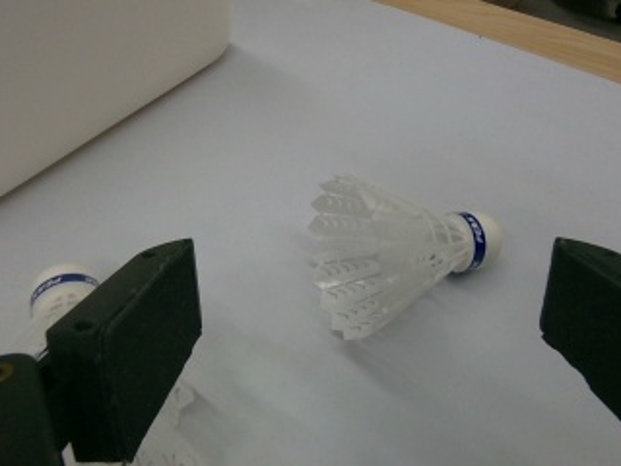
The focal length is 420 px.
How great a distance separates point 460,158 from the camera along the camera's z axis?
9.12 inches

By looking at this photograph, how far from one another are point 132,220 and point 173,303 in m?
0.149

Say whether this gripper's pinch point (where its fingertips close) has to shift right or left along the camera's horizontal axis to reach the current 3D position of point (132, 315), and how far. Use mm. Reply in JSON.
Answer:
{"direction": "left", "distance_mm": 45}

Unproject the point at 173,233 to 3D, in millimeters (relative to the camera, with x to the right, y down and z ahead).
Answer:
(-67, 0, 212)

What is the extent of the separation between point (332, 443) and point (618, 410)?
10.0 cm

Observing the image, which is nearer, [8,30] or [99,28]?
[8,30]

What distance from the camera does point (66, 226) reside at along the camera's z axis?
22.0 centimetres

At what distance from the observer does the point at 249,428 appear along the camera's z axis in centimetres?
15.6

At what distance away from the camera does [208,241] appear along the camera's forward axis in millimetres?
208

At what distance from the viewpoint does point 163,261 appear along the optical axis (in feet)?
0.282

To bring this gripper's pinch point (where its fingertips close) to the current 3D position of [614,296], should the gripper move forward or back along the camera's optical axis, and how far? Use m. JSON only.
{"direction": "back", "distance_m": 0.038}

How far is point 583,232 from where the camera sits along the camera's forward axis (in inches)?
7.74

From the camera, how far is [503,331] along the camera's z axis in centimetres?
17.0

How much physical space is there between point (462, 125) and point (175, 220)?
0.565 ft

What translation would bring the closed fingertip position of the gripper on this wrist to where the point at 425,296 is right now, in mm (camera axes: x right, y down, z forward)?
(35, 21, 71)

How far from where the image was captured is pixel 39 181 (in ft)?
0.788

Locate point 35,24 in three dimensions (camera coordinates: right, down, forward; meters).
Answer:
(-0.123, -0.094, 0.195)

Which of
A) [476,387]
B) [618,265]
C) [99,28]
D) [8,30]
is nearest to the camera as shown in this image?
[618,265]

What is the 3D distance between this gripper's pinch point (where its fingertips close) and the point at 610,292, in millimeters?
55

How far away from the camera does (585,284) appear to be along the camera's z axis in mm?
81

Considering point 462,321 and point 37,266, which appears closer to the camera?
point 462,321

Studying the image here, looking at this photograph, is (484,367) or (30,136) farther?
(30,136)

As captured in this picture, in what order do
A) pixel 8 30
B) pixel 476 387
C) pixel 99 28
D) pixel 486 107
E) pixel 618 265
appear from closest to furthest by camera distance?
pixel 618 265, pixel 476 387, pixel 8 30, pixel 99 28, pixel 486 107

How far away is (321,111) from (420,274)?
14.1 centimetres

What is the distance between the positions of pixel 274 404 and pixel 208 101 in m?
0.196

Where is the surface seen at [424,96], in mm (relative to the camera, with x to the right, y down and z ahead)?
(73, -88, 266)

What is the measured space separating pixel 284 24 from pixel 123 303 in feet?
1.023
